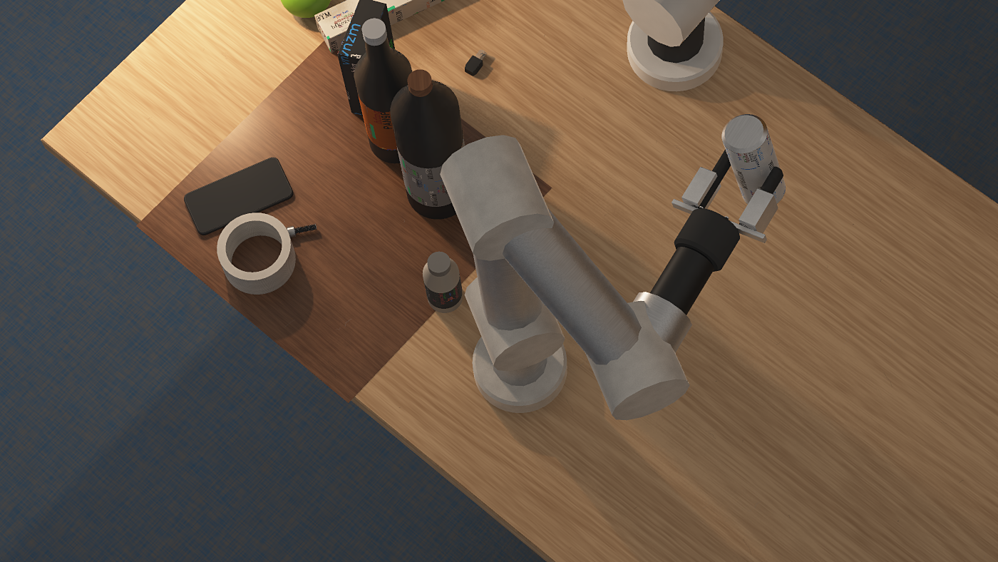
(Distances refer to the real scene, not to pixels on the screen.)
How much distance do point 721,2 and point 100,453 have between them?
137.7 centimetres

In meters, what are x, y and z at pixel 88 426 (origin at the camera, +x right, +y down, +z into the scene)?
(-0.700, 0.247, 3.578)

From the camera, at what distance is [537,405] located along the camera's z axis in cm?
272.6

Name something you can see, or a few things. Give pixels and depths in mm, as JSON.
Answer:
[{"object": "plug", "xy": [475, 63], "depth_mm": 2941}]

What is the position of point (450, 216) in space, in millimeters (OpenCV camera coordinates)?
(-66, -88, 2862)

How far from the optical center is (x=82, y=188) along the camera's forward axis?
12.337 feet

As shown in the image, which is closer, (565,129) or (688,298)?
(688,298)

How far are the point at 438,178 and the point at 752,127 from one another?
0.510 metres

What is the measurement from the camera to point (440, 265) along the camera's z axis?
271.0cm

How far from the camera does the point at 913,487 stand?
2678mm

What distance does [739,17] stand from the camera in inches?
150.89

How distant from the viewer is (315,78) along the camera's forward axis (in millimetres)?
2960

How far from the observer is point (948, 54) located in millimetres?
3780

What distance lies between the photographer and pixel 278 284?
282.5 centimetres

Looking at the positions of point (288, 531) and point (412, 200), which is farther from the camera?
point (288, 531)

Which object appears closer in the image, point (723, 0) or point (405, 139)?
point (405, 139)

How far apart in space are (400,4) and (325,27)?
110 mm

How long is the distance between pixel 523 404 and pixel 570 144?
39.9cm
